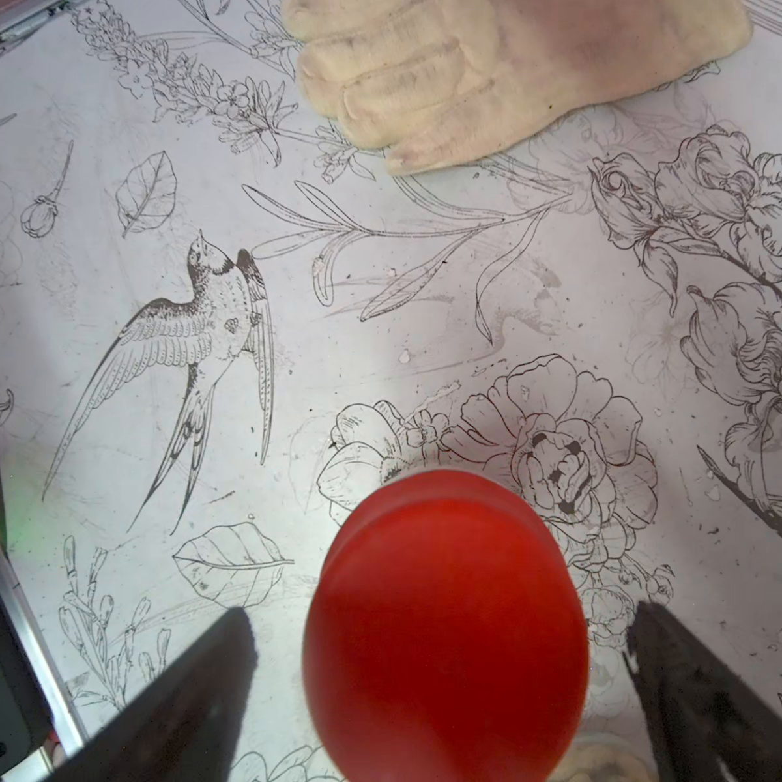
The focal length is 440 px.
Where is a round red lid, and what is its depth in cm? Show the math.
Pixel: (443, 644)
Edge pixels: (305, 625), (586, 625)
Apparent size = 586 - 305 = 281 px
Actual size ≈ 6.4 cm
Distance from the camera = focal length × actual size / apparent size = 440 × 6.4 / 281 = 10.0 cm
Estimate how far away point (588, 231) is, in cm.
24.6
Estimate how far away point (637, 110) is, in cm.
25.5
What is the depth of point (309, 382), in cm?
23.5
